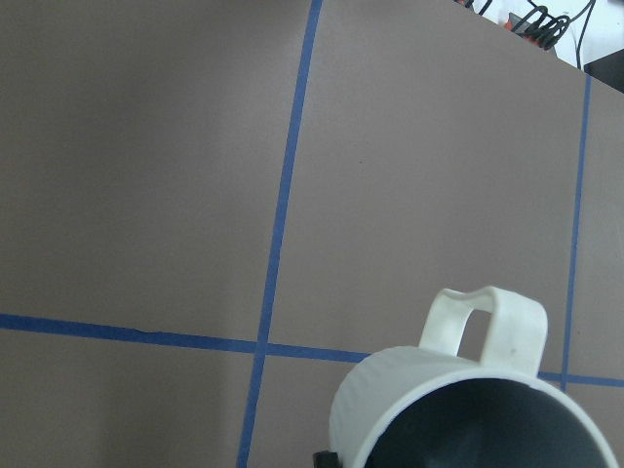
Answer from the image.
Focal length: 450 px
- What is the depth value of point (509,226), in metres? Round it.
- 0.53 m, roughly.
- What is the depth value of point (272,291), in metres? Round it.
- 0.40 m, roughly.
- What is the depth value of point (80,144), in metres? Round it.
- 0.34 m, roughly.
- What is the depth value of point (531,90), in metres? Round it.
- 0.56 m, roughly.
